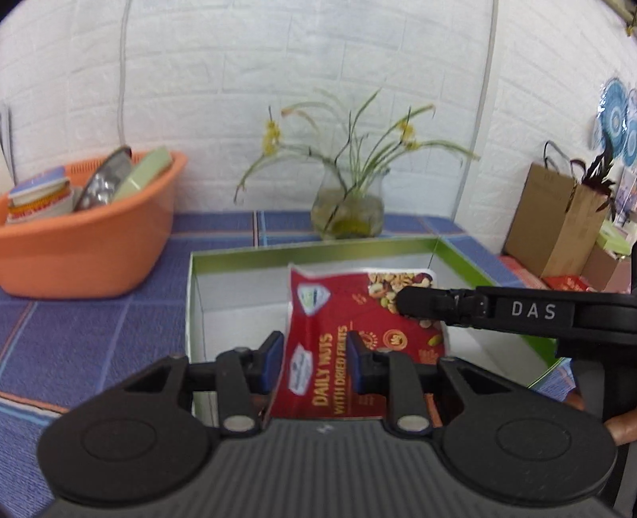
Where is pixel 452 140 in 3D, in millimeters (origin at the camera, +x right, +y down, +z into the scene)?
(245, -248, 518)

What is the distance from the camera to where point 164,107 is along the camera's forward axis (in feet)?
1.220

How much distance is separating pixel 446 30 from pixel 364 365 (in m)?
0.583

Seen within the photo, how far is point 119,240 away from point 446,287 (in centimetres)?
36.0

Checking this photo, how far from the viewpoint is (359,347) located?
11.4 cm

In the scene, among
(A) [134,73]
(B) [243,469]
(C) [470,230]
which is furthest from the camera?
(C) [470,230]

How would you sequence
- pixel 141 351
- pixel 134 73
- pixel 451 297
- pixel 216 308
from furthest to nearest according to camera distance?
pixel 134 73
pixel 216 308
pixel 141 351
pixel 451 297

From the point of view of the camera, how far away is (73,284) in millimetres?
234

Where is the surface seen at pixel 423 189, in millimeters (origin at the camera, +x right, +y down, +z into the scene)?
(191, -155, 565)

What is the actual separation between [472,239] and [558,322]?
18.92 inches

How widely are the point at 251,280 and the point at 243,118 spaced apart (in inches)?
11.46

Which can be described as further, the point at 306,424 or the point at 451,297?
the point at 451,297

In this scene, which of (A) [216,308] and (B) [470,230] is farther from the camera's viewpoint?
(B) [470,230]

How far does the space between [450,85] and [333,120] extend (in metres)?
0.241

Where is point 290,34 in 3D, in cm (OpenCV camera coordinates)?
(-5.9, -36.0, 35.6)

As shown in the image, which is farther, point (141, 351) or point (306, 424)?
point (141, 351)

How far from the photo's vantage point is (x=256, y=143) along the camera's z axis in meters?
0.448

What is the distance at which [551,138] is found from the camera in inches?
21.74

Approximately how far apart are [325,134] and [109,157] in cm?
34.0

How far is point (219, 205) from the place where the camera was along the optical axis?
0.490 meters

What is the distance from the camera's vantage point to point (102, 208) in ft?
0.650

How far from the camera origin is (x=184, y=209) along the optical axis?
1.560ft

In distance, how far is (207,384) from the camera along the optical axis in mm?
87
